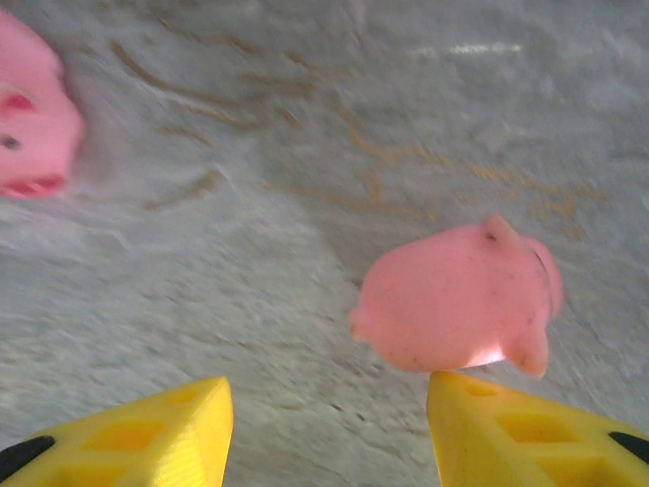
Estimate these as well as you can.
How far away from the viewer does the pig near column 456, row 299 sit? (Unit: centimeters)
Its depth is about 8.3 cm.
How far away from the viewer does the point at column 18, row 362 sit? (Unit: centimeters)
Its depth is about 11.3 cm.
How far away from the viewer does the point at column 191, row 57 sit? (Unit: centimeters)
Its depth is about 11.3 cm.
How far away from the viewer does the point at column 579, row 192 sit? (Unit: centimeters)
Its depth is about 10.5 cm.
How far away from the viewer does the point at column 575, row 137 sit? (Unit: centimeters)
Its depth is about 10.5 cm.
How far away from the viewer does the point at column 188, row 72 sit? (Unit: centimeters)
Its depth is about 11.3 cm.
